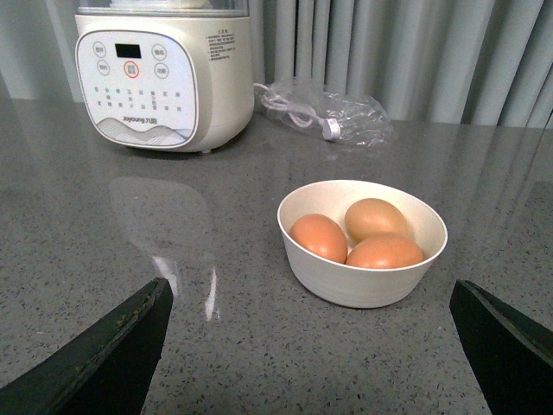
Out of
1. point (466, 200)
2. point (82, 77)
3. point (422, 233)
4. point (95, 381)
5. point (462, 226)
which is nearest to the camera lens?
point (95, 381)

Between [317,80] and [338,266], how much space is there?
504 mm

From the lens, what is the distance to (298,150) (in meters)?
0.497

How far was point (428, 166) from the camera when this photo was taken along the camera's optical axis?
0.456 metres

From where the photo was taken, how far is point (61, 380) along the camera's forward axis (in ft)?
0.201

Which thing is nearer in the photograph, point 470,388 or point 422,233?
point 470,388

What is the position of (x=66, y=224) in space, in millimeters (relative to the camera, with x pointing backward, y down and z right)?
(-320, 12, -197)

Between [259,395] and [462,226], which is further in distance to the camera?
[462,226]

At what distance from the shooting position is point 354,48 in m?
0.591

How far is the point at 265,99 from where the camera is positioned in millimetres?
628

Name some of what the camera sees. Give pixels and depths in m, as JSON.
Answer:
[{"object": "white bowl", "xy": [363, 288], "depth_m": 0.212}]

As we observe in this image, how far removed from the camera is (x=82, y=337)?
0.073m

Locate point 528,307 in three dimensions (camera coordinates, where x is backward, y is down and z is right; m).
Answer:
(-0.240, 0.067, 0.177)

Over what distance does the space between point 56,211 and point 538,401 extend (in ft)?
1.266

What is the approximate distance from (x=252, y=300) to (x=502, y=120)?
0.642 meters

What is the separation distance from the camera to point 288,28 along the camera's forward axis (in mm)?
587

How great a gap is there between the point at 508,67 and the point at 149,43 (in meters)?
0.581

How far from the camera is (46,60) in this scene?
27.18 inches
